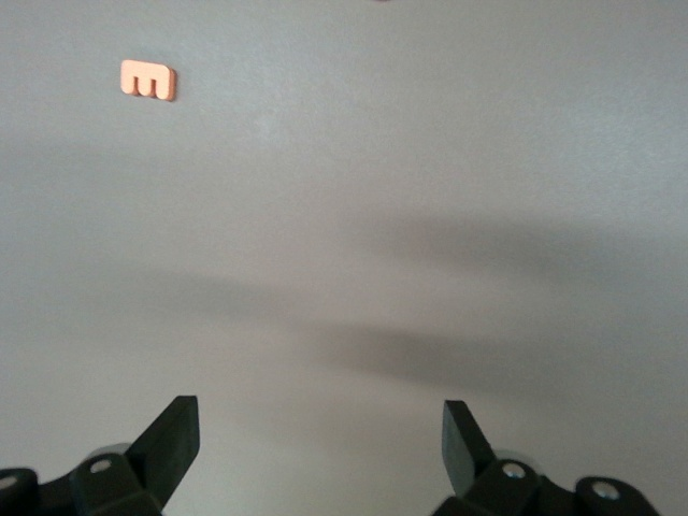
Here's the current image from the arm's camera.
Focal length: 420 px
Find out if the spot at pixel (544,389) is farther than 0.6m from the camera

no

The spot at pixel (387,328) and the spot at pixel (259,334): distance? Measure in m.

0.093m

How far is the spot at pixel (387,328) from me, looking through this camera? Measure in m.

0.294m

